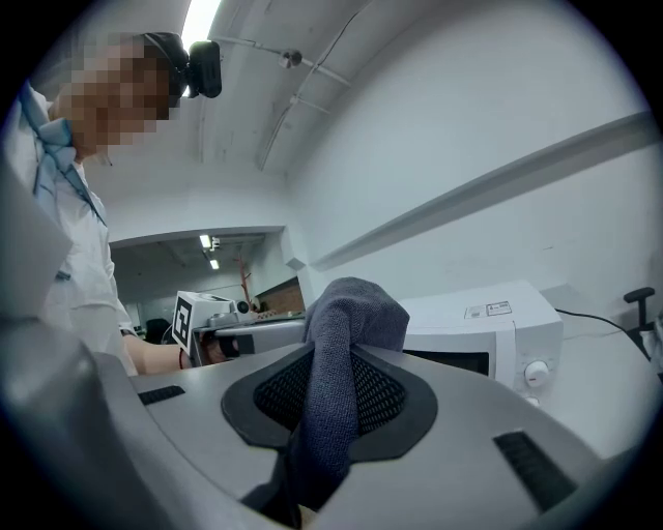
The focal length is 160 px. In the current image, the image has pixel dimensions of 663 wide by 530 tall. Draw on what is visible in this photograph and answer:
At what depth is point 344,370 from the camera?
8.2cm

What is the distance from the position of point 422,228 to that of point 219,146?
2809 millimetres

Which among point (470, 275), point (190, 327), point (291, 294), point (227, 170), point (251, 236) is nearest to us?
point (190, 327)

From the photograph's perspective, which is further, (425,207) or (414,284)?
(414,284)

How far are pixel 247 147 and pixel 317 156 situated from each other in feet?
3.929

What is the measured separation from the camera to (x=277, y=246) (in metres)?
3.432

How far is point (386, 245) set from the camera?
137.7 centimetres

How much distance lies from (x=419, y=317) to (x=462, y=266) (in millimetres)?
871

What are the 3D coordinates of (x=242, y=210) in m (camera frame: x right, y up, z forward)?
(-1.227, 0.784, 1.940)

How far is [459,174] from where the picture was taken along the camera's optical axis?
707mm

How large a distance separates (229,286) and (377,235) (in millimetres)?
6040

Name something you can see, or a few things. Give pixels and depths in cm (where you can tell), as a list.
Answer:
- microwave [488,330]
- cloth [352,311]: 10.8 cm

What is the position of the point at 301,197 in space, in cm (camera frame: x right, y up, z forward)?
(-42.6, 101.8, 214.9)

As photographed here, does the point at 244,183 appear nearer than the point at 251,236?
Yes

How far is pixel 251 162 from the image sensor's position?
2119 mm

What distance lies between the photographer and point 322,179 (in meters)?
1.731

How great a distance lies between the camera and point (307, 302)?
2.393 metres

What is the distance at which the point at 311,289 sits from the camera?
223.6 centimetres
